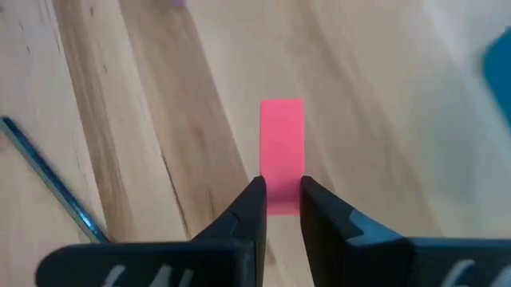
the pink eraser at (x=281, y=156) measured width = 1.7 cm
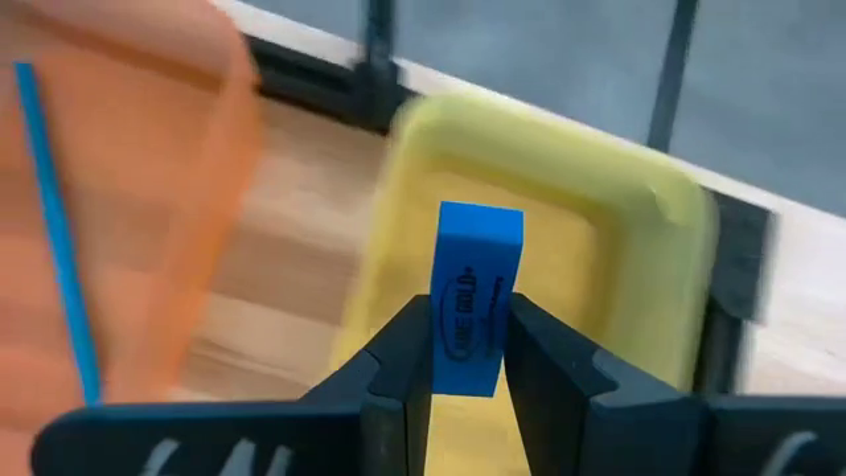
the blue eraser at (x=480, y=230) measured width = 1.7 cm
